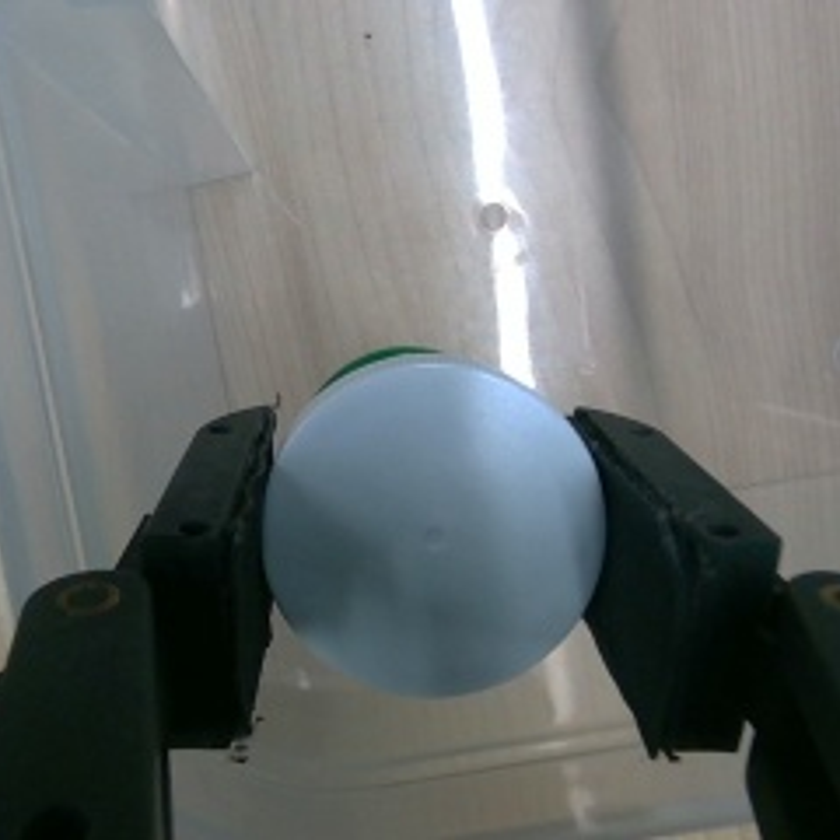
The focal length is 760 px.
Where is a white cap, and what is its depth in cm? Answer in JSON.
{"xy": [435, 498], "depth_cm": 8.2}
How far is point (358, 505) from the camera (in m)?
0.083
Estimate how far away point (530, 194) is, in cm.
17.3
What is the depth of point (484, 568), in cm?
8.2
